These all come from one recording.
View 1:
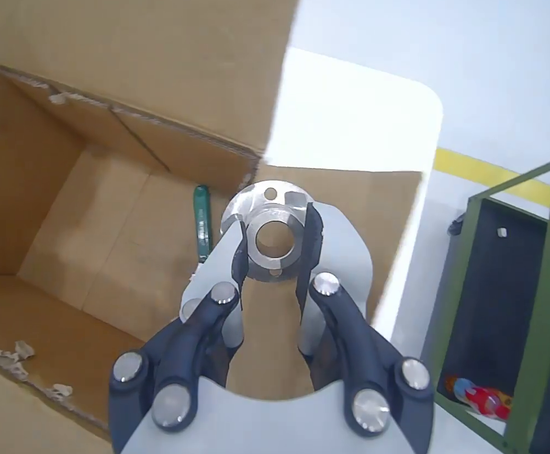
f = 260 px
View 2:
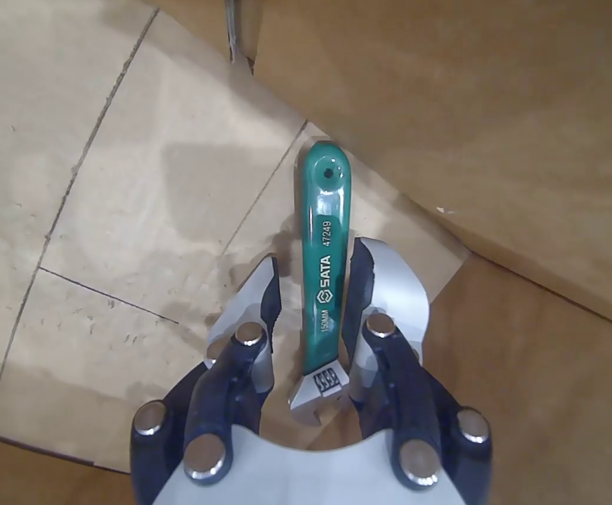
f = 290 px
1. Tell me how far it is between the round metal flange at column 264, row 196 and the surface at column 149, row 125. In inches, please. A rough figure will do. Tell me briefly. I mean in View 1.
Around 7 in, point to point.
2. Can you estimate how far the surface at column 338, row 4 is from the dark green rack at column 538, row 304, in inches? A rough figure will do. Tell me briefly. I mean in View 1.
Somewhere around 56 in.
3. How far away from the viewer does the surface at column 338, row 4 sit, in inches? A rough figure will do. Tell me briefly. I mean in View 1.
Depth: 47 in.
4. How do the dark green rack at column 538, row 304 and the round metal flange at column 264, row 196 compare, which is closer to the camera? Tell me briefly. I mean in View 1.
The round metal flange, by the look of it.
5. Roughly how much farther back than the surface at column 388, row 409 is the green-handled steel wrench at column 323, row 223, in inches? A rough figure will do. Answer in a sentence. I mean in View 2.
The green-handled steel wrench at column 323, row 223 is farther by 2 in.
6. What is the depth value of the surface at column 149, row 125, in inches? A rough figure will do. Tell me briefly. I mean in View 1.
Somewhere near 9 in.
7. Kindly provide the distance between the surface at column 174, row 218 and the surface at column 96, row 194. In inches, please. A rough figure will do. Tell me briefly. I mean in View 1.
5 in or so.
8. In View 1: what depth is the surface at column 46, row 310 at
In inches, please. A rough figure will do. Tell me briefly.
Looks like 12 in.
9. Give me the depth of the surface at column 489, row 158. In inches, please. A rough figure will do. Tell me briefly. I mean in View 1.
41 in from the camera.
